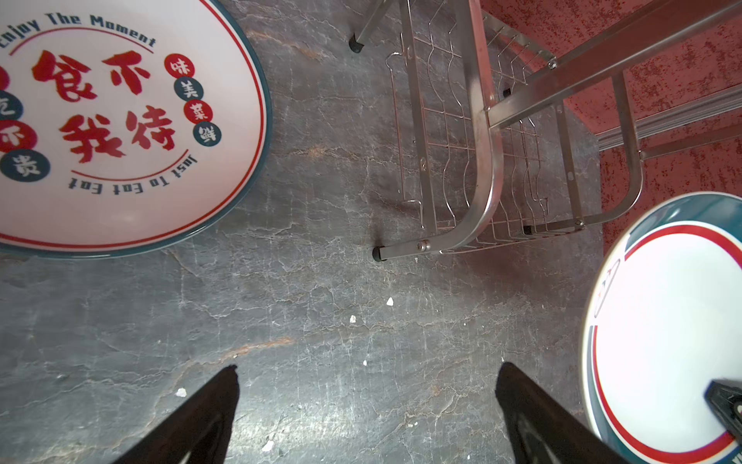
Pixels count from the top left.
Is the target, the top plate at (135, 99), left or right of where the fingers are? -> left
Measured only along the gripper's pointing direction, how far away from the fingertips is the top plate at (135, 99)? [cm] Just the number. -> 13.7
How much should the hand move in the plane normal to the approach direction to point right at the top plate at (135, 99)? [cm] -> 16.1 left; 8.2 up
